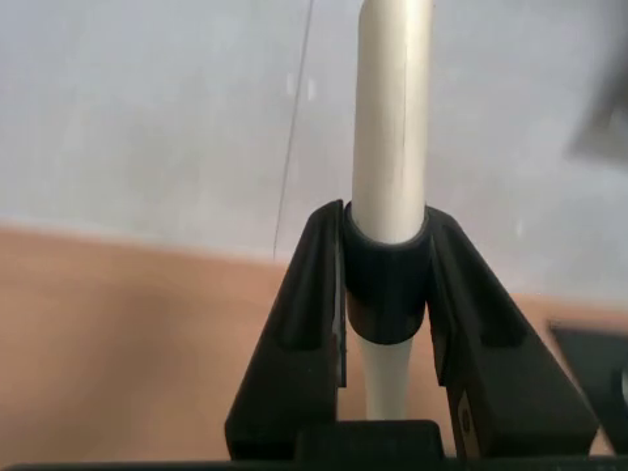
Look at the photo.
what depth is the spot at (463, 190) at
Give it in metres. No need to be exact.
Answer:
0.72 m
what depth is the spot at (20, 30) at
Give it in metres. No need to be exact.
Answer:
0.57 m
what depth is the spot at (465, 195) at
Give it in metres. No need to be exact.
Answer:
0.73 m
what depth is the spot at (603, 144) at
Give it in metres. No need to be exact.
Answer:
0.65 m
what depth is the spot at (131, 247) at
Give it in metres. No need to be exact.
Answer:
0.72 m
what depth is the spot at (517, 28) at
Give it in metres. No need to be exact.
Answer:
0.55 m
